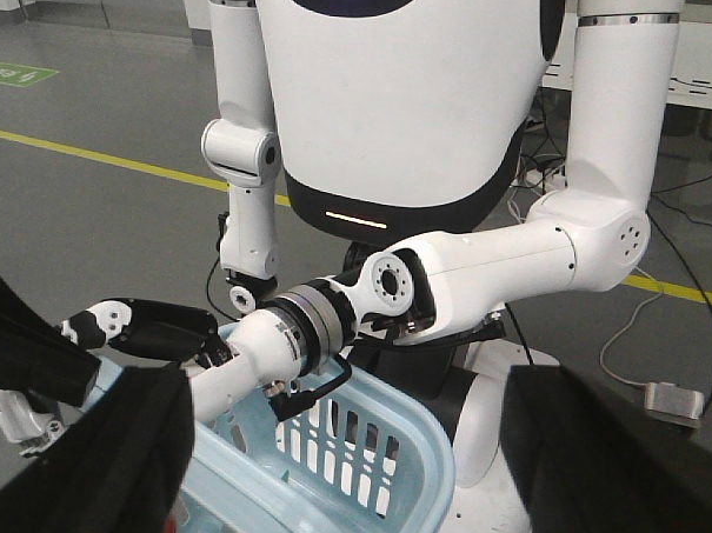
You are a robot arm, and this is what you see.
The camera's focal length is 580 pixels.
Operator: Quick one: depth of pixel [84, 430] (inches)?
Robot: Maybe 3.8in.
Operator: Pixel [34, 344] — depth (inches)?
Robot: About 13.4in from the camera.
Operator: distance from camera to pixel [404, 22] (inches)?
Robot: That's 19.9in.
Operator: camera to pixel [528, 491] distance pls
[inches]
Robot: Maybe 4.2in.
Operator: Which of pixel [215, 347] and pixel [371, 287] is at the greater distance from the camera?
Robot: Pixel [371, 287], I'd say.
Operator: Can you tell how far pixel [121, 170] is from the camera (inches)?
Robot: Approximately 109.2in.
